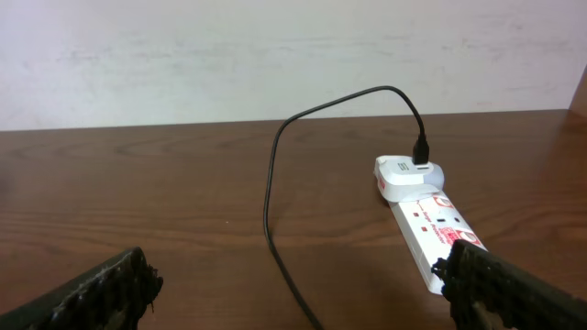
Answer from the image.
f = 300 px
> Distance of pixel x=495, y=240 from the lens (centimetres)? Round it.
32
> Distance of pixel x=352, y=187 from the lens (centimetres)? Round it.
41
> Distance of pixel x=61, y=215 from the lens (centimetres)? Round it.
39
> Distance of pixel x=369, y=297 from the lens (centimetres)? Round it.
26
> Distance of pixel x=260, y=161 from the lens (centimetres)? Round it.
48
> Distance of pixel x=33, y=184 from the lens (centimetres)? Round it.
46
